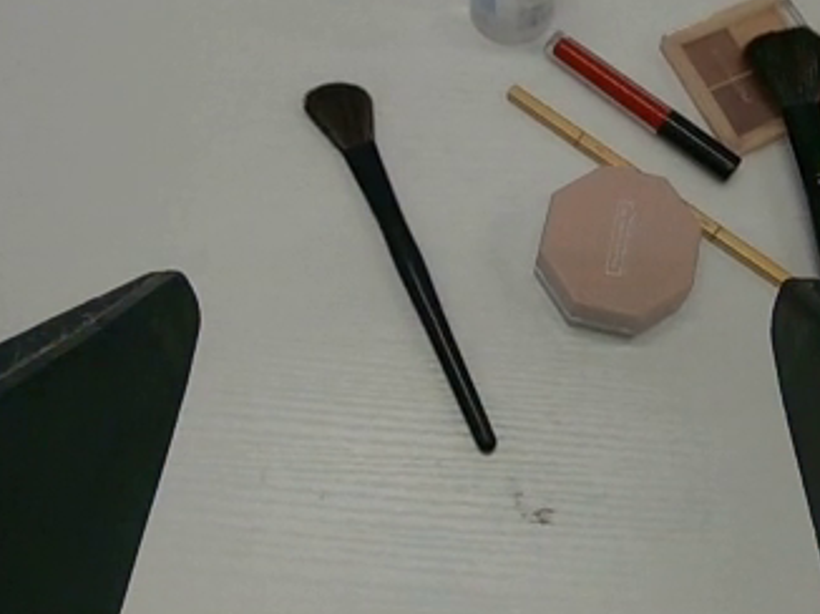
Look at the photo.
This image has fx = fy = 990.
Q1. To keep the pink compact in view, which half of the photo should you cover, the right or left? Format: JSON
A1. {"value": "left"}

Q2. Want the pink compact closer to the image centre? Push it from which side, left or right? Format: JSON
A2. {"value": "right"}

